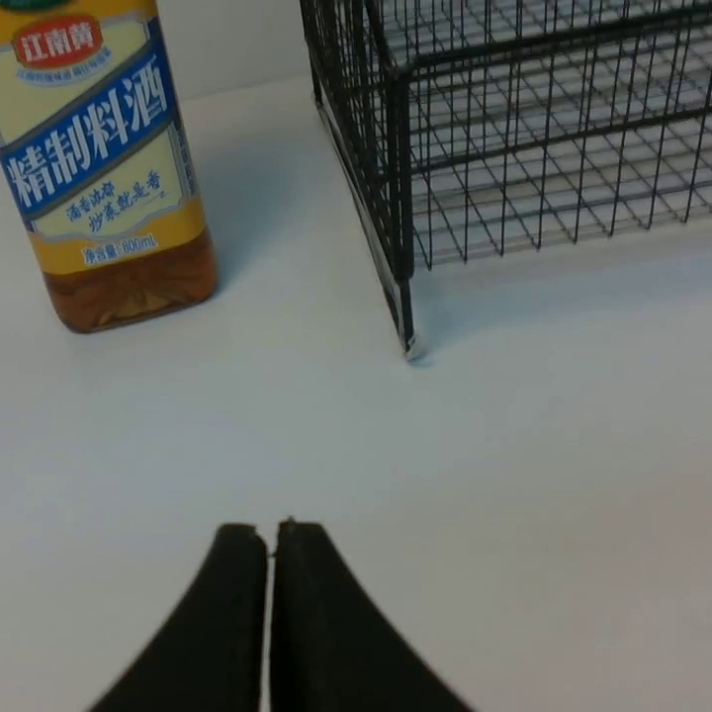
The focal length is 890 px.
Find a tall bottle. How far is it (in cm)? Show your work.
Pixel: (99, 158)
Endpoints: (2, 170), (183, 128)
Size in the image = sqrt((183 - 2)^2 + (170 - 128)^2) = 186 px
True size: about 7.3 cm
Depth = focal length * true size / size in the image = 890 * 7.3 / 186 = 34.9 cm
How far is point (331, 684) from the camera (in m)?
0.078
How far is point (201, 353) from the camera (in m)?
0.382
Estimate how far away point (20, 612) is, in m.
0.296
